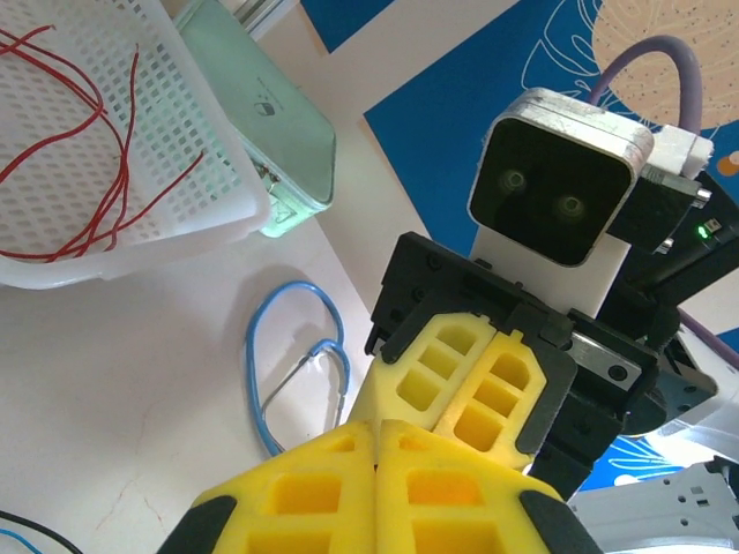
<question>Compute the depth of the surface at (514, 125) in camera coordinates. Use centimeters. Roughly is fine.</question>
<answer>13 cm</answer>
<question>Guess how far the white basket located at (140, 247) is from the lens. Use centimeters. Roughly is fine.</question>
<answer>29 cm</answer>
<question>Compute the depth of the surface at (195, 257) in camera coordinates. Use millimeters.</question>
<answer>469 mm</answer>
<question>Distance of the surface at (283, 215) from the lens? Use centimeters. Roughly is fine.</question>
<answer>56 cm</answer>
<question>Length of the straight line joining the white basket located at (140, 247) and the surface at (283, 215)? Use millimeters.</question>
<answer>275 mm</answer>
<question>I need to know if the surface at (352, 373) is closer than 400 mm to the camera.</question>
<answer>nope</answer>
